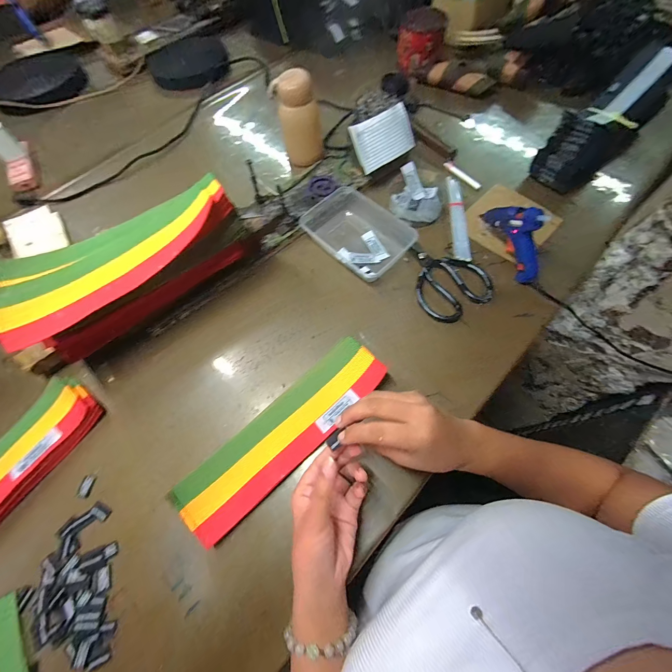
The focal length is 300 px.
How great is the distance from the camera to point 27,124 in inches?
27.66

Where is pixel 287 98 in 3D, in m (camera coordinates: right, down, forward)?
(-0.082, -0.405, 0.515)

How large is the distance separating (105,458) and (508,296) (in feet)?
1.991

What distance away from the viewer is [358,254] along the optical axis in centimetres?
50.8

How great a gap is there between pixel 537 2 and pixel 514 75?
0.613ft

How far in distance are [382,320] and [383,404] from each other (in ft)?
0.703

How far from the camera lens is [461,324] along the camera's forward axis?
448 millimetres

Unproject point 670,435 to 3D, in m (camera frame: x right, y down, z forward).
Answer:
(0.615, 0.183, 0.556)

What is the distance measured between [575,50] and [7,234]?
4.030 ft

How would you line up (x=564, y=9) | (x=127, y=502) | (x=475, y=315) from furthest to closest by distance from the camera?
(x=564, y=9) > (x=475, y=315) > (x=127, y=502)

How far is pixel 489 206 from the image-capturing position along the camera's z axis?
0.543 metres

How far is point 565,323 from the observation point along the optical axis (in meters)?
0.567

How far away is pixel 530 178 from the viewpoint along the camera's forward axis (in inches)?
22.20

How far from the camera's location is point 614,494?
0.307 m

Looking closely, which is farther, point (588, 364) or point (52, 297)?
point (588, 364)

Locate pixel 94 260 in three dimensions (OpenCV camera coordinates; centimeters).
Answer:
(-31.1, -9.7, 39.0)

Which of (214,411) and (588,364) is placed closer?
(214,411)

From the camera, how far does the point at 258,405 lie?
41.5 cm

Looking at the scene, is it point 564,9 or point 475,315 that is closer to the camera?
point 475,315

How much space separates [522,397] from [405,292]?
0.560 m

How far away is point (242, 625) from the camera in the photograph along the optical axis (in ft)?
1.055

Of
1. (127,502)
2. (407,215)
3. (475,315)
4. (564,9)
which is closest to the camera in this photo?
(127,502)

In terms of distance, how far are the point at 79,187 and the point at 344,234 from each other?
24.12 inches
